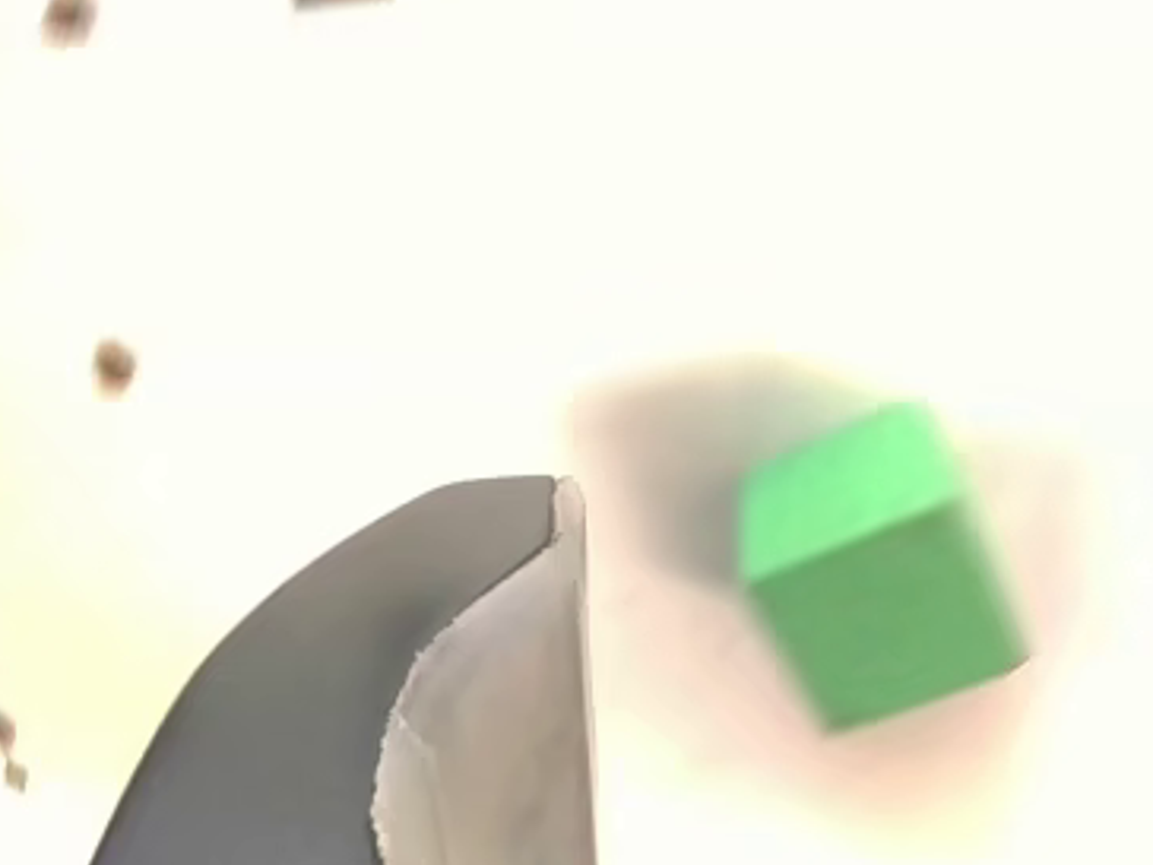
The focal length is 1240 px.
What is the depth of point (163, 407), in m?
0.258
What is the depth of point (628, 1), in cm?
20.4
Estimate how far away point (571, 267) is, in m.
0.232
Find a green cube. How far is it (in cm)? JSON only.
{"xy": [872, 581], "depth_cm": 21.8}
